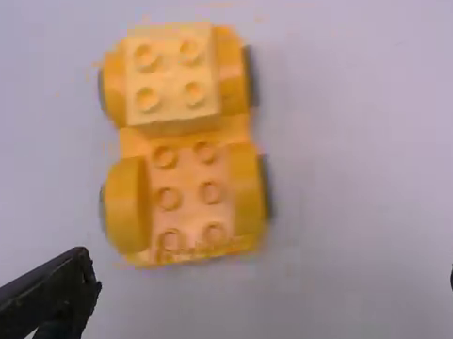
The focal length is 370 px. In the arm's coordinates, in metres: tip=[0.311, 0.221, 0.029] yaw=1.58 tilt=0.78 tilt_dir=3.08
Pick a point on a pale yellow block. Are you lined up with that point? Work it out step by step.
Pale yellow block: pixel (171, 75)
Where the gripper would land if lowered straight down: (264, 262)
Gap right in the image ≈ -0.035 m
Gap up in the image ≈ 0.065 m
Image right, in the arm's axes = (cos(yaw), sin(yaw)) = (cos(1.58), sin(1.58)) = (-0.009, 1.000)
Image up, in the arm's axes = (-sin(yaw), cos(yaw)) = (-1.000, -0.009)
Move = gap right · image right + gap up · image up = -0.035 · (-0.009, 1.000) + 0.065 · (-1.000, -0.009) = (-0.065, -0.036) m
New position = tip + move = (0.311, 0.221) + (-0.065, -0.036) = (0.246, 0.185) m
Distance to move = √((-0.065)² + (-0.036)²) = 0.074 m
Lined up (within 0.02 m)? 0.074 ≥ 0.02, so no
